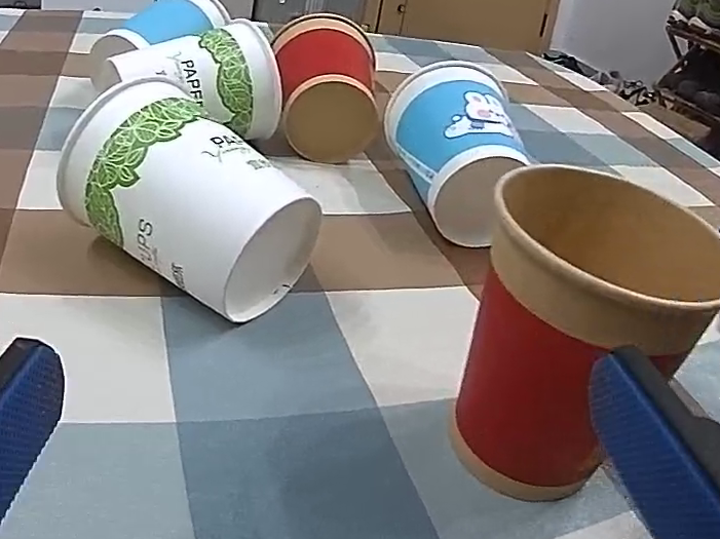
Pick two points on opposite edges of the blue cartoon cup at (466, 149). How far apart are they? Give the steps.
Actual size: about 6.5 cm
Edges: (411, 181), (513, 124)
Size in pixels = sqrt((513 - 411)^2 + (181 - 124)^2) = 117 px
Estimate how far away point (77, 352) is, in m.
0.217
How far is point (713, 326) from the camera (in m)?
0.295
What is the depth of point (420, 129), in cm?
35.4
